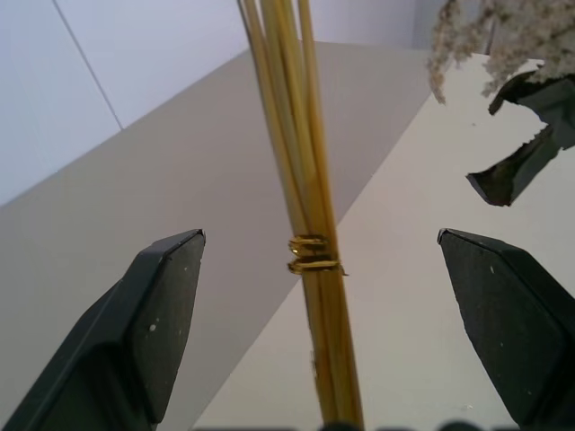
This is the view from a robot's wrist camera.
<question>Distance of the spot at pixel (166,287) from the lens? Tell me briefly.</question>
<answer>About 7.3 cm.</answer>
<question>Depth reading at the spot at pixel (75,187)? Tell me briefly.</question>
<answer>Estimated at 45.9 cm.</answer>
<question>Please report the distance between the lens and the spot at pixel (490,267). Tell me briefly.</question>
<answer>Around 7.7 cm.</answer>
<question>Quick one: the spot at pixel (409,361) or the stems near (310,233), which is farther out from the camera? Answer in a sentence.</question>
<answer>The spot at pixel (409,361), it's more distant.</answer>
